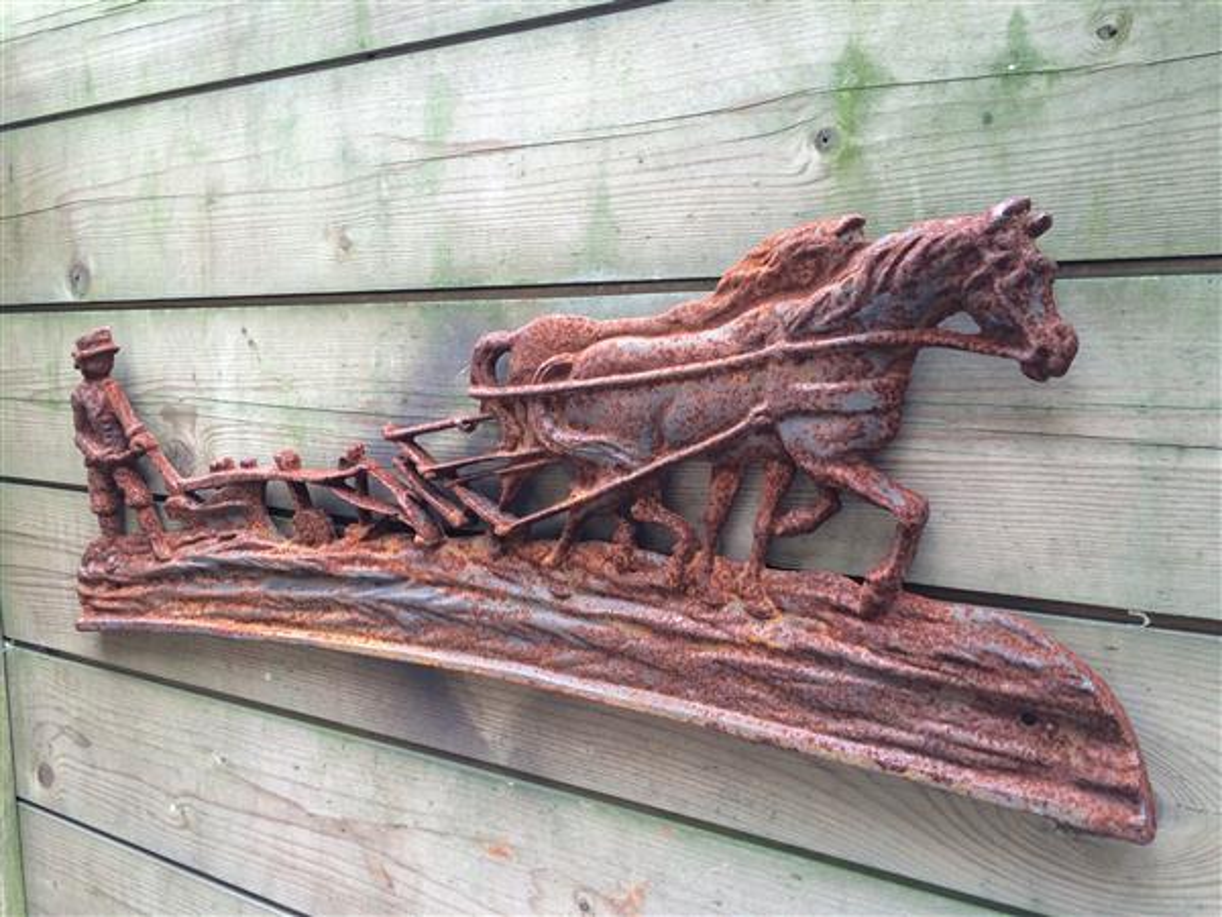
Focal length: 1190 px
**I'd like the distance from the camera to the farmer figure seen at (113,443). Answer in inches.**
32.5

**width of the farmer figure seen at (113,443)? Answer in inches.**
1.9

**For this image, determine the depth of the rusty metal sculpture seen at (644,606). Answer in inches.**
25.0

**Check the length of the farmer figure seen at (113,443). Answer in inches.**
6.4

